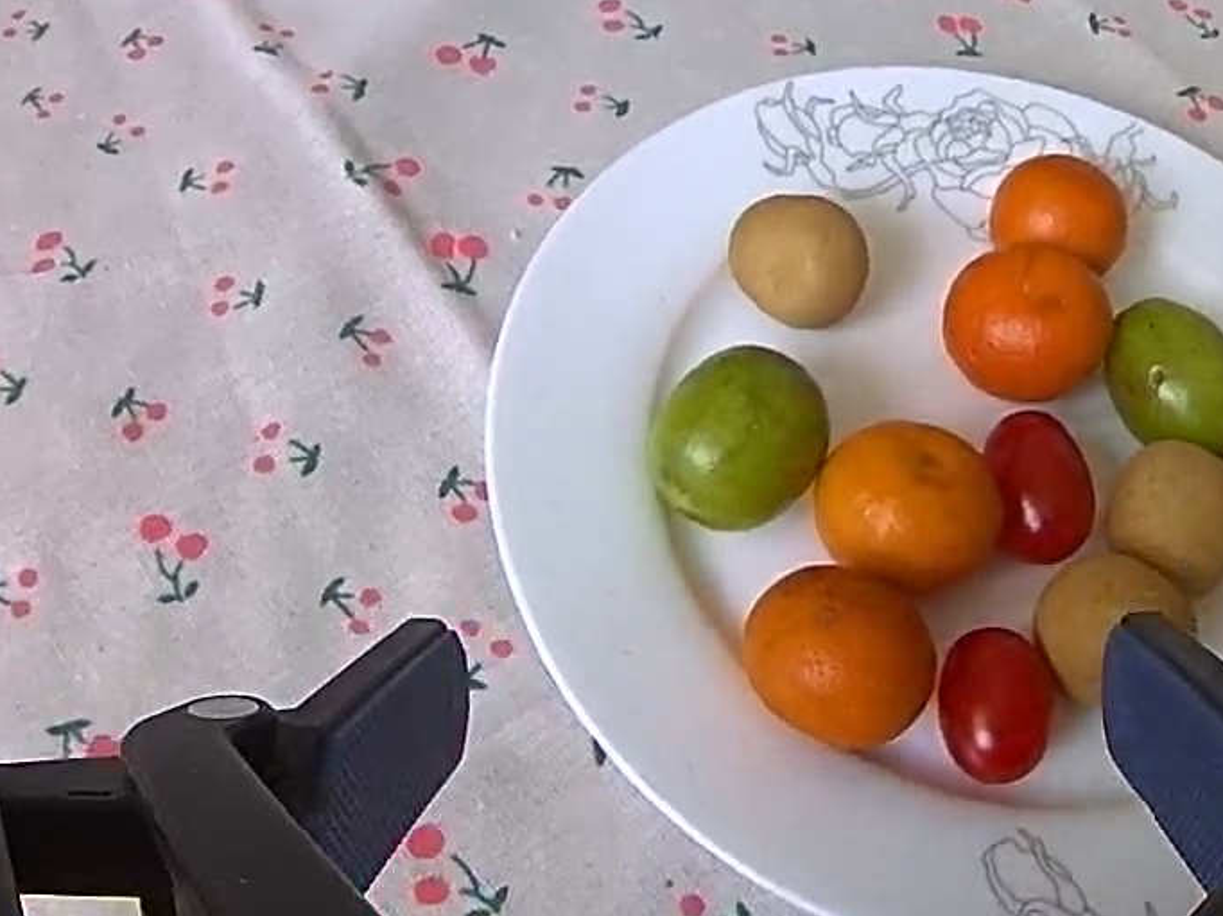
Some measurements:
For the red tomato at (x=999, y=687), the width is 0.019 metres.
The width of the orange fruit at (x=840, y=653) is 0.031 metres.
